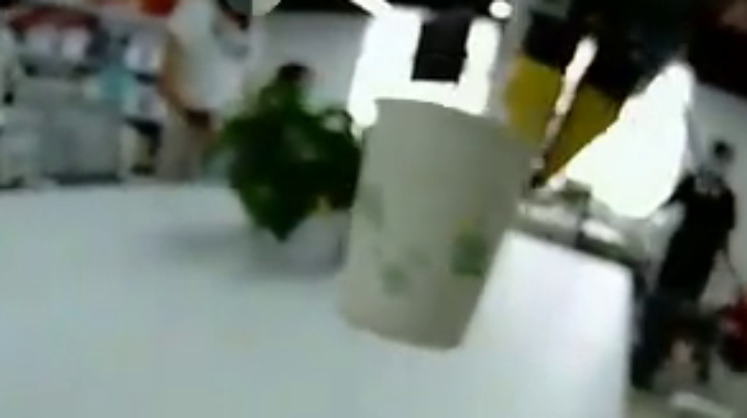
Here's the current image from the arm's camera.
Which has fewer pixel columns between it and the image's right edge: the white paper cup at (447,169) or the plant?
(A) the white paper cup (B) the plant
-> (A) the white paper cup
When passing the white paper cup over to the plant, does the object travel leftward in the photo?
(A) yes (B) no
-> (A) yes
